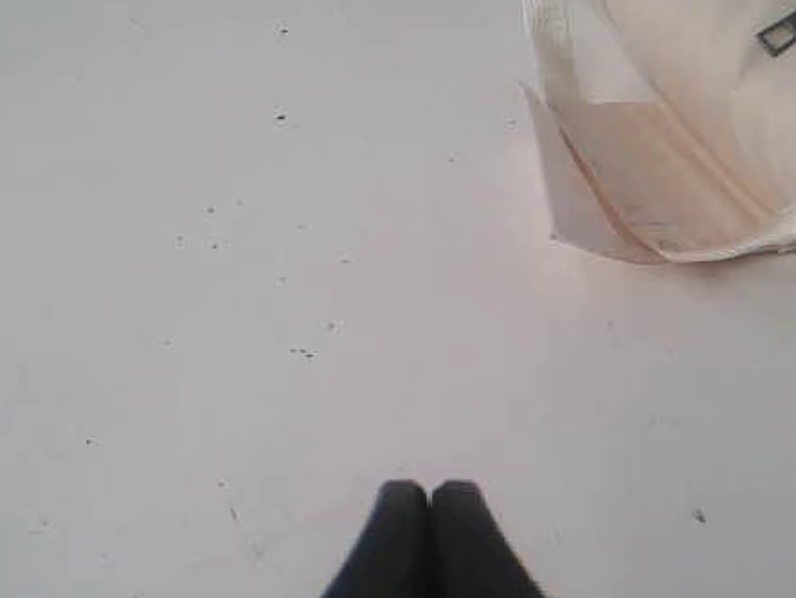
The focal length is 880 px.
the webbing handle at (x=562, y=42) L/R = Right.
depth of the webbing handle at (x=562, y=42) = 45 cm.
TCP vertical move in camera frame for the webbing handle at (x=562, y=42) = Up.
